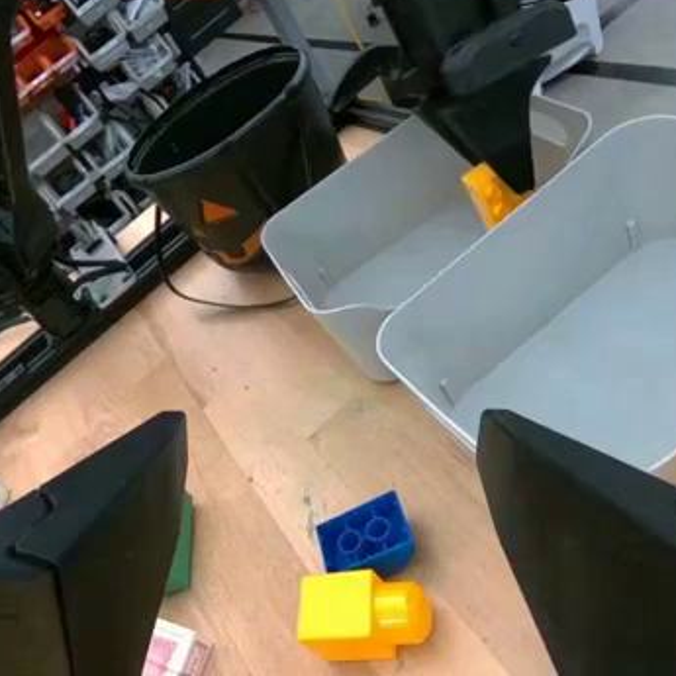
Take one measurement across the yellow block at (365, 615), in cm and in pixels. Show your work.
Real size ≈ 6.1 cm
Opposite edges: (298, 615), (430, 615)
Size in pixels = 430 - 298 = 132 px
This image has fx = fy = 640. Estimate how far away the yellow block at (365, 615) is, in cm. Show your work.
Distance from the camera = focal length * real size / size in pixels = 640 * 6.1 / 132 = 29.6 cm
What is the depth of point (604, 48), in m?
2.01
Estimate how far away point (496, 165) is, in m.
0.37
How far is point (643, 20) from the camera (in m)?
2.00
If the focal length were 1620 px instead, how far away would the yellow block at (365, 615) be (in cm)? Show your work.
Distance from the camera = focal length * real size / size in pixels = 1620 * 6.1 / 132 = 74.9 cm
